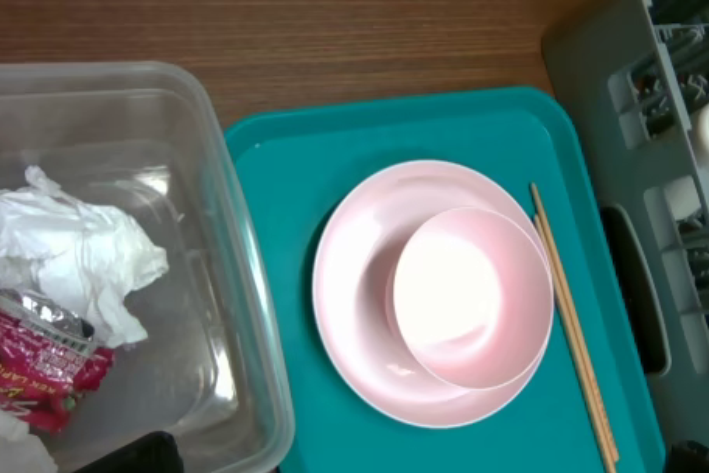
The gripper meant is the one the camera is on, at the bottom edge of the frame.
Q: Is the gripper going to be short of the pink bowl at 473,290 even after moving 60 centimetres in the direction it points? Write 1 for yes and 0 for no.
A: 0
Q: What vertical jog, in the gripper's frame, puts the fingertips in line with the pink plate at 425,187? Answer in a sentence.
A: You'd move 2.8 centimetres down.
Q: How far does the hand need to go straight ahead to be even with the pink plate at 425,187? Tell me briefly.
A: 28.7 centimetres along the approach axis.
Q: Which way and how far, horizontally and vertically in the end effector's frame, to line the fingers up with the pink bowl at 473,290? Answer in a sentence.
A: The gripper should go 3.7 centimetres to the right and 10.0 centimetres down.
